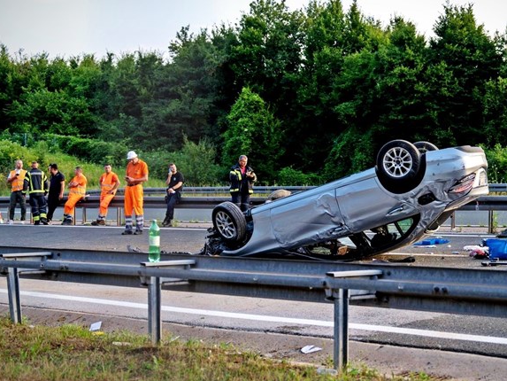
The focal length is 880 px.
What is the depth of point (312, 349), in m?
6.74
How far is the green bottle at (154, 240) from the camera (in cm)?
802.3
